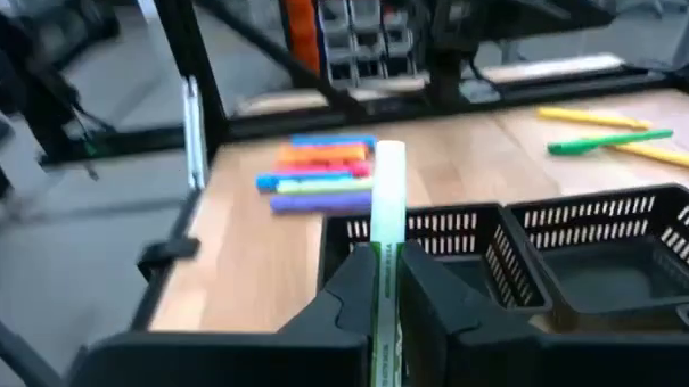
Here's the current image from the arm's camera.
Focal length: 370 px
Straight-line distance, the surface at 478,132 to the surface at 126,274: 1364 mm.
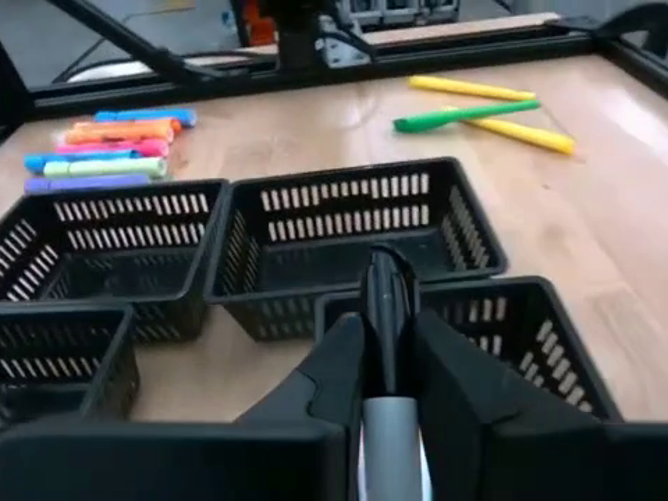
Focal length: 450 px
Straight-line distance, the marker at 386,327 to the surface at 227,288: 169 mm.
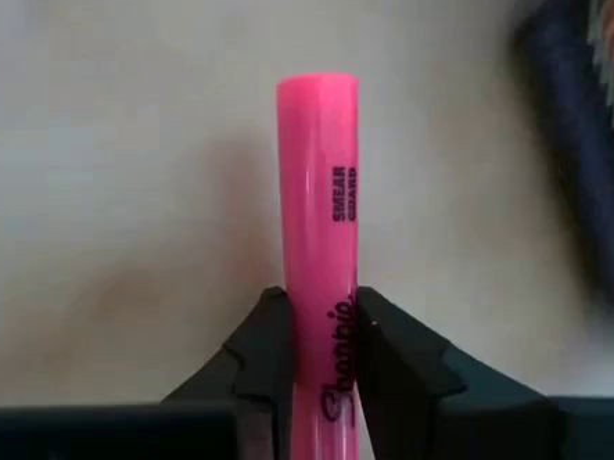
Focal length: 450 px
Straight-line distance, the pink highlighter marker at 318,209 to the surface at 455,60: 89 mm.
